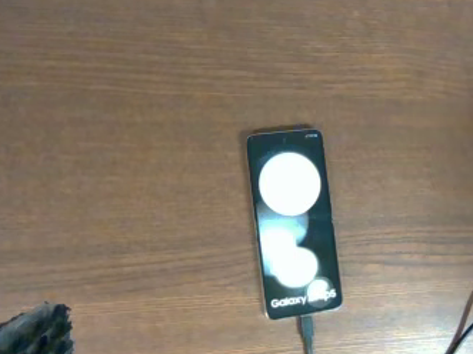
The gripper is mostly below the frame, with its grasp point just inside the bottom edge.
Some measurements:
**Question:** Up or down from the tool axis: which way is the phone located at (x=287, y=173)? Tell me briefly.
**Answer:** The gripper should go down.

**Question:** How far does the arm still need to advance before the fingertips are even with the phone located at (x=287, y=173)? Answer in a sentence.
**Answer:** Measured along the approach axis, the fingertips are short of the phone located at (x=287, y=173) by 307 mm.

